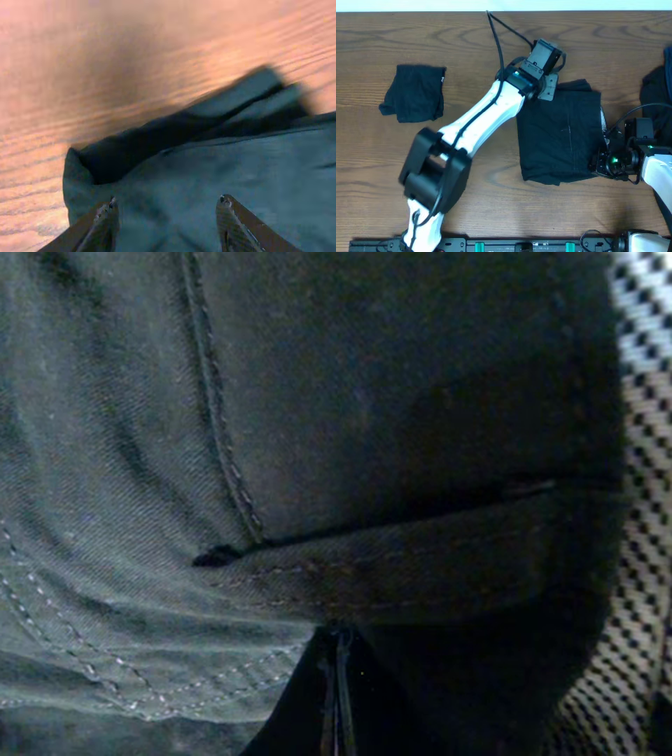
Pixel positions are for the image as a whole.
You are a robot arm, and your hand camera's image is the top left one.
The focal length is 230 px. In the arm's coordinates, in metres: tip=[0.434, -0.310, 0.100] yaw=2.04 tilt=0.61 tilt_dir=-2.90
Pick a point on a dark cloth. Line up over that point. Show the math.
Dark cloth: at (257, 168)
Going straight down, the gripper lands at: (151, 186)
Offset right in the image ≈ 0.082 m
Offset up in the image ≈ 0.013 m
Image right, in the arm's axes = (cos(yaw), sin(yaw)) = (cos(2.04), sin(2.04)) = (-0.452, 0.892)
Image up, in the arm's axes = (-sin(yaw), cos(yaw)) = (-0.892, -0.452)
Move = offset right × image right + offset up × image up = 0.082 × (-0.452, 0.892) + 0.013 × (-0.892, -0.452) = (-0.049, 0.067) m
Target = tip + move = (0.434, -0.310) + (-0.049, 0.067) = (0.385, -0.243) m
Distance to move = √((-0.049)² + 0.067²) = 0.083 m
Lined up before moving (within 0.02 m)? 0.083 ≥ 0.02, so no
